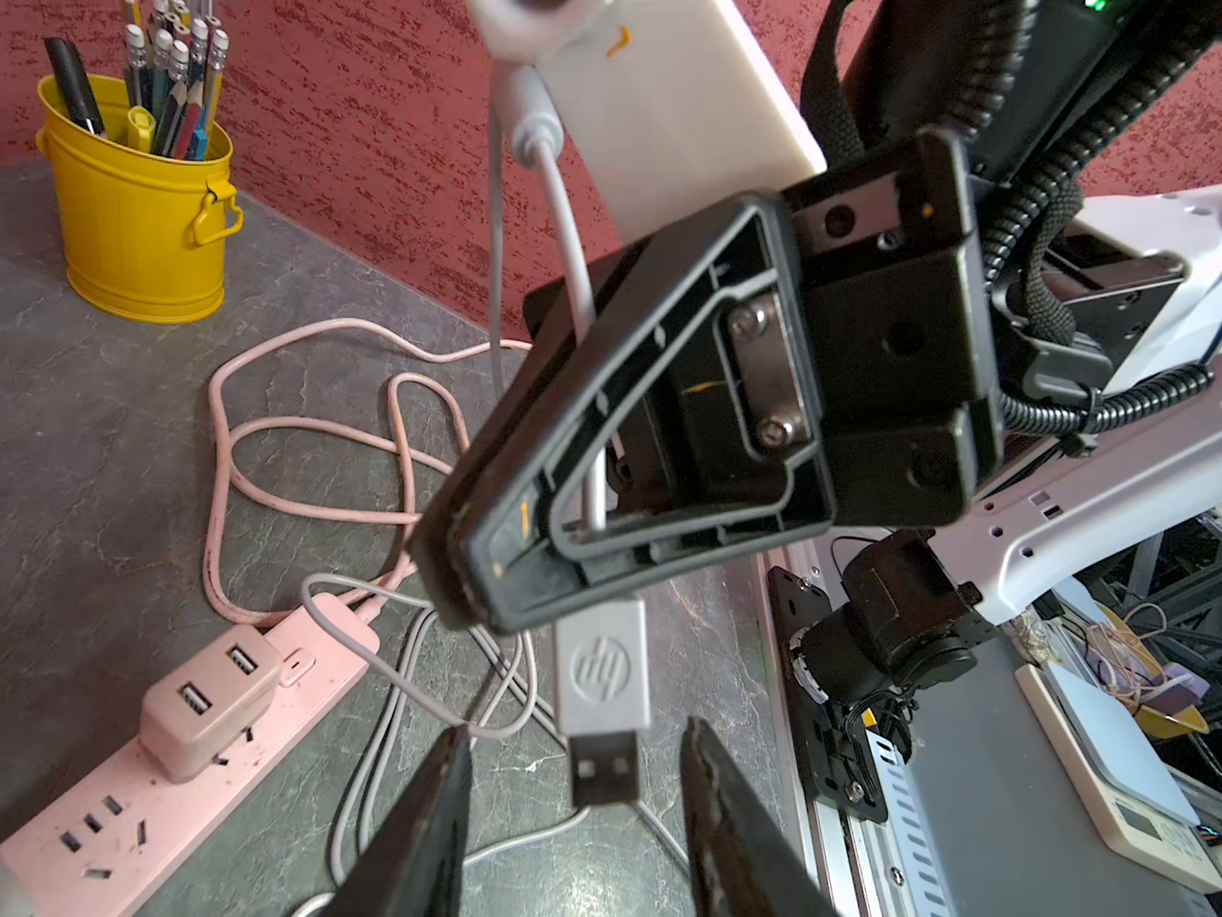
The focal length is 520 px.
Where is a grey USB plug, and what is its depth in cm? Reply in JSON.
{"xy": [600, 675], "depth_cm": 8.5}
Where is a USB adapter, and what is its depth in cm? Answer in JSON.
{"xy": [209, 698], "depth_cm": 18.5}
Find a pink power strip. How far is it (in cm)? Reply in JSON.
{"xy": [164, 801], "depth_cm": 19.5}
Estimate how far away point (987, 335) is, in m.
0.094
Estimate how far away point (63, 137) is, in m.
0.297
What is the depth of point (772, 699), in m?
0.414
